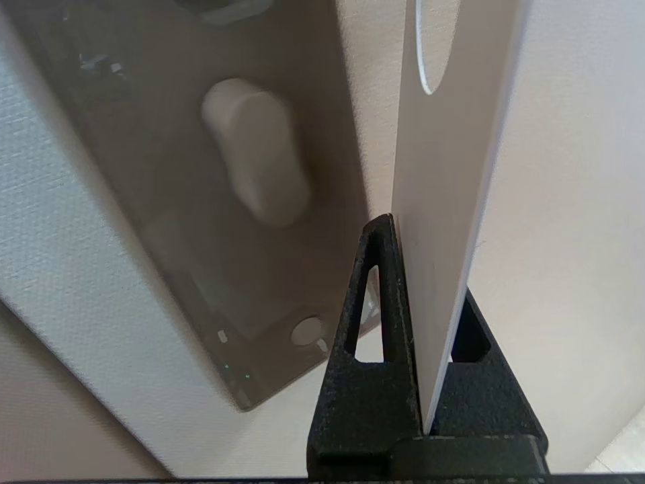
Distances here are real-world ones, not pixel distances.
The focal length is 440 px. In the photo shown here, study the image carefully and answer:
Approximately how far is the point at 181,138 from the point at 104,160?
0.070 feet

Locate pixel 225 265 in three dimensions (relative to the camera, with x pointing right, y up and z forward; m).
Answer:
(-0.035, -0.009, 0.163)

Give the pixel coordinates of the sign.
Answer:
(444, 188)

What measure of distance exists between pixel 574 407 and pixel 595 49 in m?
0.50

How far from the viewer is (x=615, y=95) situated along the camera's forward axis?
0.26m

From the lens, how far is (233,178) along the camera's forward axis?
14.5 cm

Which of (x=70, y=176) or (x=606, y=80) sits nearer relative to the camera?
(x=70, y=176)

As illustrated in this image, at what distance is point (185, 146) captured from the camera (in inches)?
5.28

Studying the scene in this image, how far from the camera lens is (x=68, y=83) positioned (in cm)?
11.3

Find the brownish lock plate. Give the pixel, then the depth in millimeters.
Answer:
(183, 222), 146 millimeters

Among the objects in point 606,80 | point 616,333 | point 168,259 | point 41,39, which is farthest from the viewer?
point 616,333

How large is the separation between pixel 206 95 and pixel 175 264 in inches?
2.26

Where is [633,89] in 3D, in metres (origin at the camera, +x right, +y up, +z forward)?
(0.204, 0.100, 0.269)

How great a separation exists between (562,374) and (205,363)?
17.24 inches

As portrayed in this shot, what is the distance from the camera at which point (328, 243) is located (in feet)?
0.60

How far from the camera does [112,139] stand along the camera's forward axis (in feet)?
0.41

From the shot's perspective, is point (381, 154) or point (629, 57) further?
point (629, 57)

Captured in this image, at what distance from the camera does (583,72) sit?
233mm

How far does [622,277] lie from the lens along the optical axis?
1.402ft
